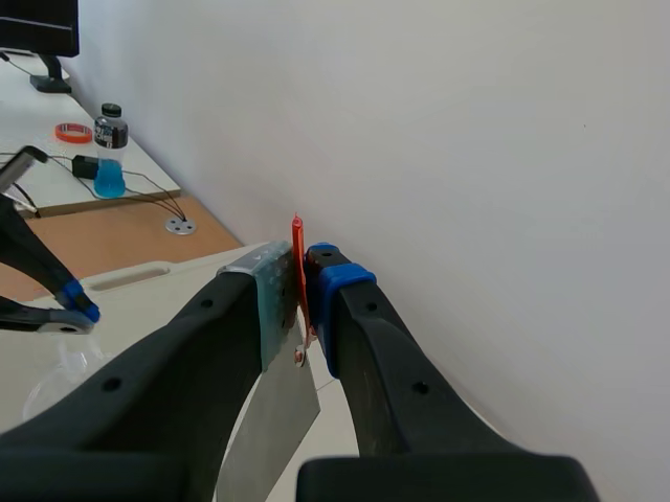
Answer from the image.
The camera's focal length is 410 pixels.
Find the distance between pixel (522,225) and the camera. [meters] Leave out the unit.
0.584
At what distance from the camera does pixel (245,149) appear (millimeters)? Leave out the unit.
947
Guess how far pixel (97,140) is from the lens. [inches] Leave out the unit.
36.6
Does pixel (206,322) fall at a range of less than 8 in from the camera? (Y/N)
Y.
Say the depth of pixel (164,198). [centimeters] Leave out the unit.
110.2
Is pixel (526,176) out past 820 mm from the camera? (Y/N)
N.
